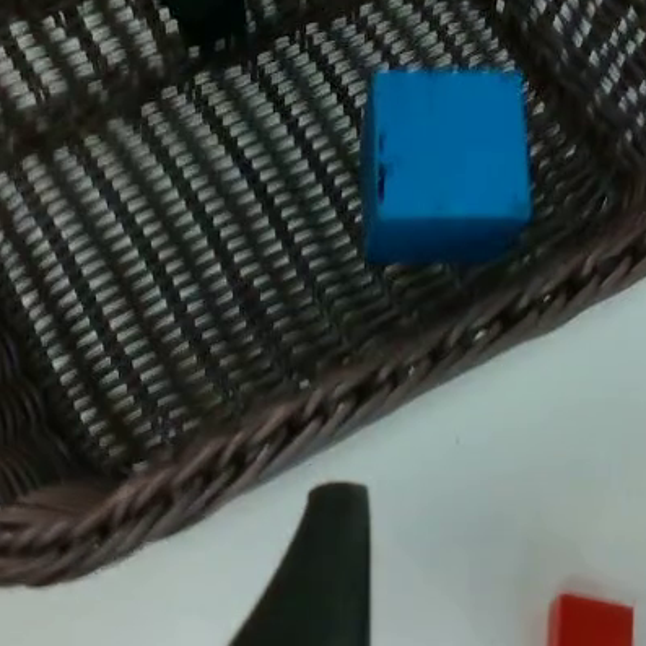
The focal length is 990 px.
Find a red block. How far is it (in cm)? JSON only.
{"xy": [580, 620], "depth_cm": 39.3}
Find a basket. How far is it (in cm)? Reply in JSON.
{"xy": [104, 296], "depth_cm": 44.9}
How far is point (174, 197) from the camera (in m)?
0.474
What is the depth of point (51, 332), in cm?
43.9
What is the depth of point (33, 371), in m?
0.425
